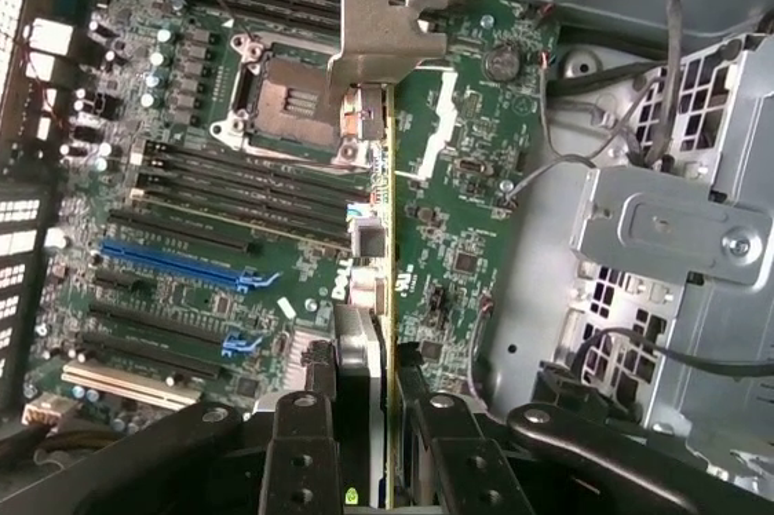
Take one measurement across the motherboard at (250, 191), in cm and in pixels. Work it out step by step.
Real size ≈ 28.5 cm
Opposite edges: (62, 172), (511, 218)
Apparent size = √((511 - 62)² + (218 - 172)²) = 451 px
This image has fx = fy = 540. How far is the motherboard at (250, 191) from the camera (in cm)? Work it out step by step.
Distance = focal length · real size / apparent size = 540 · 28.5 / 451 = 34.1 cm
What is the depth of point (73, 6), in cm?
33.8
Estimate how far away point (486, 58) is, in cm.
32.9
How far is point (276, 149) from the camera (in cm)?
33.7
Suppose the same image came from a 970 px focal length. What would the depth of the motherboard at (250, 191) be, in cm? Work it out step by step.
Distance = focal length · real size / apparent size = 970 · 28.5 / 451 = 61.3 cm
